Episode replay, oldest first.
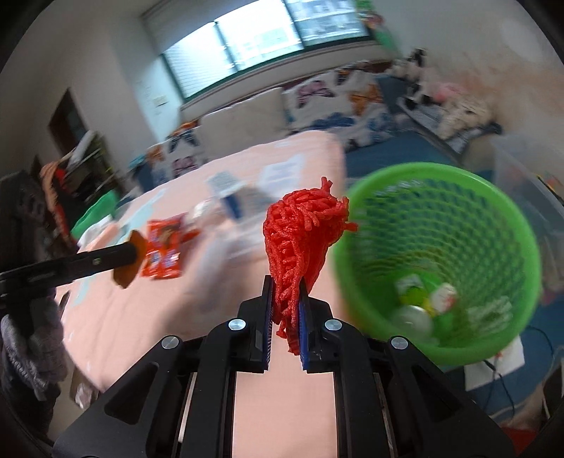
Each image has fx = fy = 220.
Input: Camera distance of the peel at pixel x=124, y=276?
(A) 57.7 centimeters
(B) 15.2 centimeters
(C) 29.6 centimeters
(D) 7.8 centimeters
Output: (B)
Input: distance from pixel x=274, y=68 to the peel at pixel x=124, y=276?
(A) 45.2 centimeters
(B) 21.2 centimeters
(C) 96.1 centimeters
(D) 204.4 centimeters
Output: (D)
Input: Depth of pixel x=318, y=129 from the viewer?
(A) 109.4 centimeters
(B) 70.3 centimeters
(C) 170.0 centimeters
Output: (A)
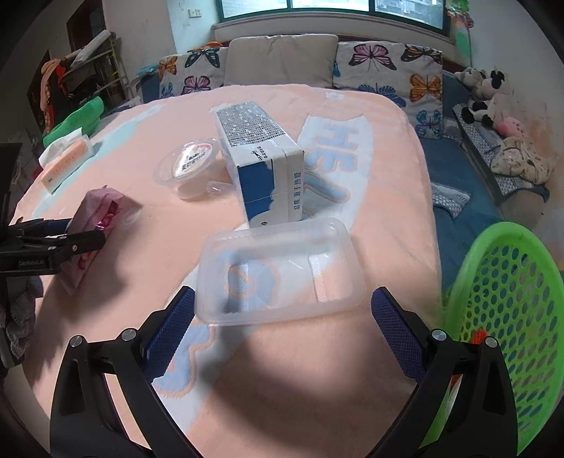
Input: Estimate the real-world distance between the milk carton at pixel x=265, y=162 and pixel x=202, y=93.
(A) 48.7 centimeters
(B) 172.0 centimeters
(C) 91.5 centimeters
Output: (A)
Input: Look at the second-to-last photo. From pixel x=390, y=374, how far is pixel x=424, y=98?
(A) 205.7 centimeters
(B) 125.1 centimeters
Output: (B)
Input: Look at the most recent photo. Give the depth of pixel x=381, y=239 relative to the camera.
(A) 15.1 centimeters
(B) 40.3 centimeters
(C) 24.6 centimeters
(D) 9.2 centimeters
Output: (A)
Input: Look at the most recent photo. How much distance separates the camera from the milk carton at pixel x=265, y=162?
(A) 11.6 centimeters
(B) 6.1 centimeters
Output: (A)
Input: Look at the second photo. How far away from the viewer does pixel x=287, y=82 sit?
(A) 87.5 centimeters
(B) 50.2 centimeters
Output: (A)
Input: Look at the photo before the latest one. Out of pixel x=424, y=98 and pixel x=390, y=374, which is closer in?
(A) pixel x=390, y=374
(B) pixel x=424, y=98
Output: (A)
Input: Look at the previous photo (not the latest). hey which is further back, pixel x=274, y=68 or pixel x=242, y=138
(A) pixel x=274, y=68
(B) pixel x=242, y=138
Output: (A)
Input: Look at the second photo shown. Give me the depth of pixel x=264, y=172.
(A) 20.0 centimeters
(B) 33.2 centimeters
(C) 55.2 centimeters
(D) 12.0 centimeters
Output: (D)
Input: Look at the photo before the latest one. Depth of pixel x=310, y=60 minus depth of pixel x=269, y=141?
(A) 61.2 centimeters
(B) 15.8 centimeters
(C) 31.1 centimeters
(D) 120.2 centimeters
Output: (C)
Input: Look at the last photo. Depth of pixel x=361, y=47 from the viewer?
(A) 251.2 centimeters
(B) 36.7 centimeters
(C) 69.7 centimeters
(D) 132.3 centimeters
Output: (C)
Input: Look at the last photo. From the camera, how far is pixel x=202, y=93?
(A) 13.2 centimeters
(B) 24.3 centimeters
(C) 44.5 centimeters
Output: (C)
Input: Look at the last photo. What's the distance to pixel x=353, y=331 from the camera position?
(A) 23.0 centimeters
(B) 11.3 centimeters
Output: (B)
